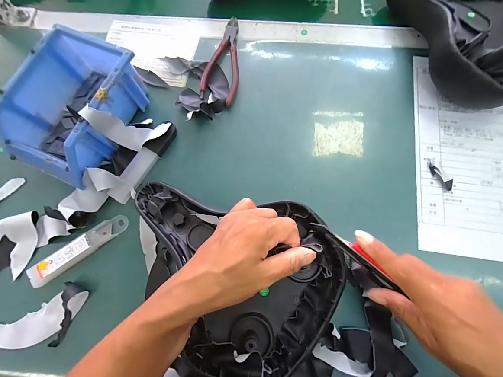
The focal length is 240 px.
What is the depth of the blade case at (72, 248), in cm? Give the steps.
Opposite edges: (29, 281), (127, 218)
Physical span across the view ≈ 14.7 cm
Span in pixels = sqrt((127 - 29)^2 + (281 - 218)^2) = 117 px
Depth = focal length * physical span / span in pixels = 240 * 14.7 / 117 = 30.2 cm
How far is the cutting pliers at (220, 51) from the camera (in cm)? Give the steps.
Opposite edges: (234, 17), (227, 107)
Physical span across the view ≈ 13.9 cm
Span in pixels = sqrt((234 - 227)^2 + (107 - 17)^2) = 90 px
Depth = focal length * physical span / span in pixels = 240 * 13.9 / 90 = 37.1 cm
